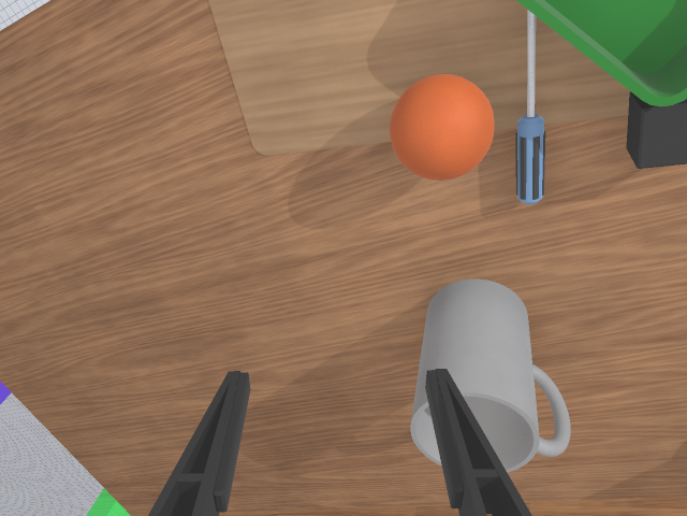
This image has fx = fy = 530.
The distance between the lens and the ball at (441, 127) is 0.269 m.
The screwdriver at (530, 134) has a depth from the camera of 0.302 m.
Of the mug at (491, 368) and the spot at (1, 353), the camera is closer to the mug at (491, 368).
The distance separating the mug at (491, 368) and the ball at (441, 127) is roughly 0.142 m.
